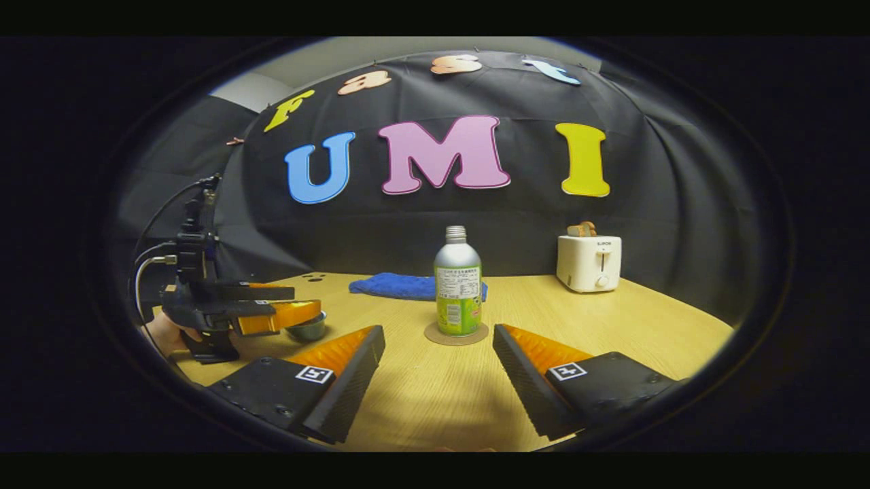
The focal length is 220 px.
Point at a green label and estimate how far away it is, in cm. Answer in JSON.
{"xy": [457, 280], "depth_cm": 26.1}
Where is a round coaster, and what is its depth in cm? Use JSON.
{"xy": [436, 337], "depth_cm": 28.9}
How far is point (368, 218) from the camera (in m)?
0.646
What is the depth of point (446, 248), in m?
0.269
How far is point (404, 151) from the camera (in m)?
0.568
